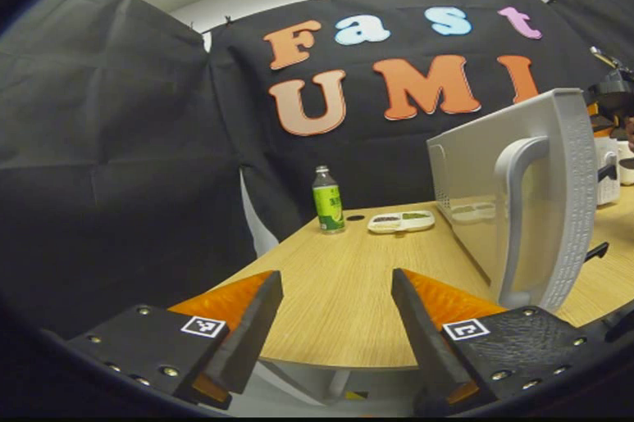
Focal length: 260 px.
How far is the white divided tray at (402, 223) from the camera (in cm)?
65.8
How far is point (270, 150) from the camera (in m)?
1.094
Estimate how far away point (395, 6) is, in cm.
84.7
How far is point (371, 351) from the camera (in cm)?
19.3
